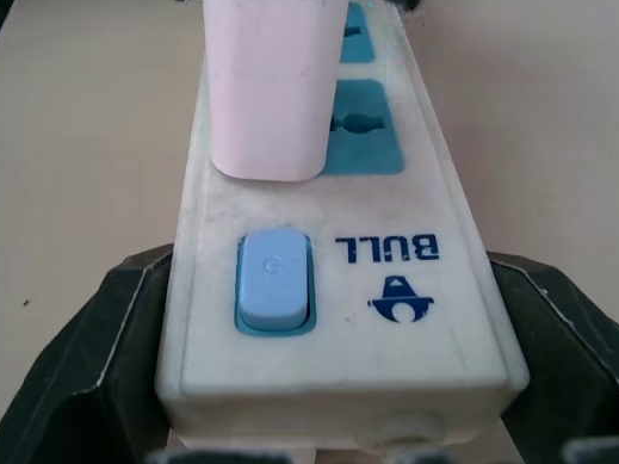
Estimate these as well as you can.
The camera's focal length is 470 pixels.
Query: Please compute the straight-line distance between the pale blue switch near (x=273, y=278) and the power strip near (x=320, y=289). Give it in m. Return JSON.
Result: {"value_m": 0.008}
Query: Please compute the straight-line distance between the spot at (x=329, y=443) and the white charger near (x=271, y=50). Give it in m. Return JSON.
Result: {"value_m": 0.065}
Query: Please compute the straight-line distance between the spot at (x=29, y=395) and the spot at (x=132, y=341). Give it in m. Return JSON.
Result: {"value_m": 0.014}
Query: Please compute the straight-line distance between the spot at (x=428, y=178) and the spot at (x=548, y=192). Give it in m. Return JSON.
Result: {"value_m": 0.064}
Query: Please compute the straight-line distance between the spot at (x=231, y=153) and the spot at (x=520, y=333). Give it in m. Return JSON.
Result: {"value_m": 0.057}
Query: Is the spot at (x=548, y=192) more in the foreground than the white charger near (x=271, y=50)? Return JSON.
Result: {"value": false}
